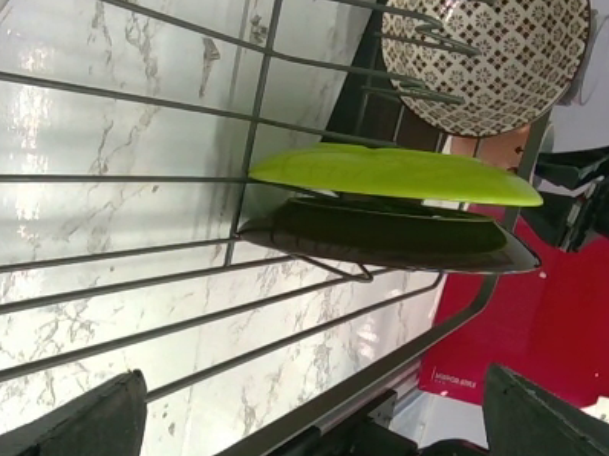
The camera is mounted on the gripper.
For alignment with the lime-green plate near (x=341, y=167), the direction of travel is right.
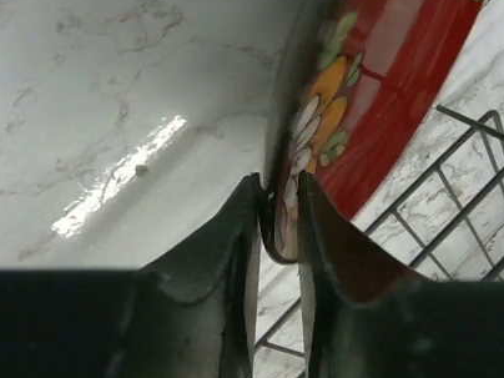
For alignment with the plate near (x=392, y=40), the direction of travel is right.
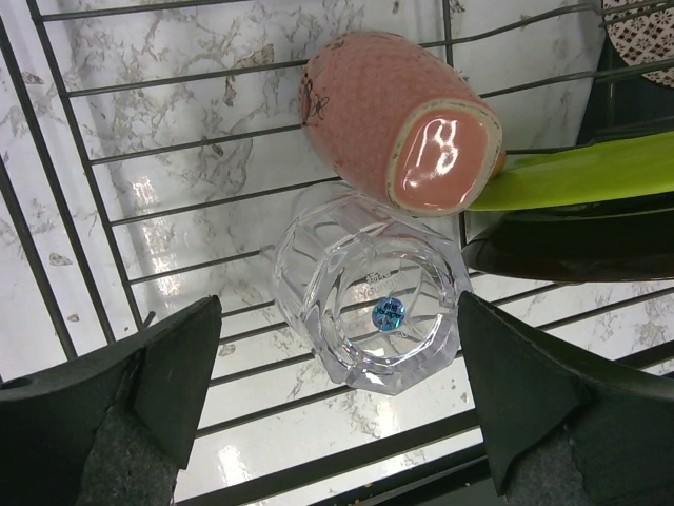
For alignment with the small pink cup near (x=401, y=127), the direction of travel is right.
